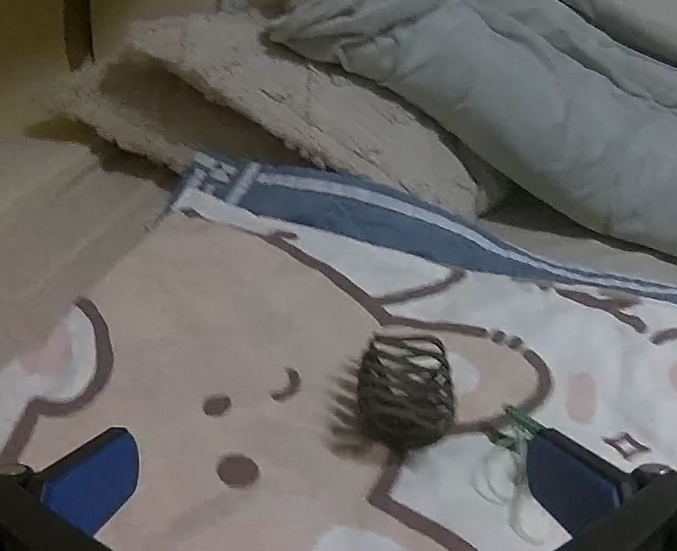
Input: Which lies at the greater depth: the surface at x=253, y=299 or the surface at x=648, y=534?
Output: The surface at x=253, y=299.
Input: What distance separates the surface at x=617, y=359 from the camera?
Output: 432mm.
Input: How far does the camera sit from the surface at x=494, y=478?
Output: 347mm.
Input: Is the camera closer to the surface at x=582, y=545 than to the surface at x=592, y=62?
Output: Yes.
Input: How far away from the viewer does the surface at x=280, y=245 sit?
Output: 506mm.
